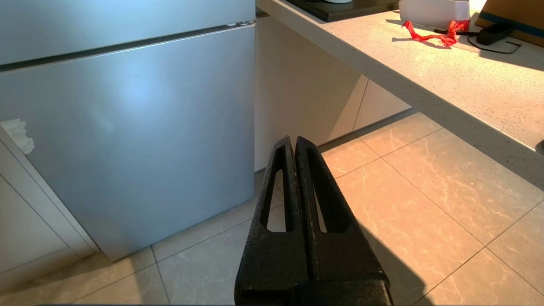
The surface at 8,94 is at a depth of 578 mm.
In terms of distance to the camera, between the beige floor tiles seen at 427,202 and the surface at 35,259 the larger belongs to the beige floor tiles seen at 427,202.
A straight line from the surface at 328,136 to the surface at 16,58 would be 1175 mm long.
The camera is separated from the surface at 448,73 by 508 mm.
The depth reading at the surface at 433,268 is 1115 mm.
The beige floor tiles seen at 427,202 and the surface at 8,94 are 1497 mm apart.
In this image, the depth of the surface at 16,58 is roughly 552 mm.
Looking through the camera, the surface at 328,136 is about 1432 mm away.
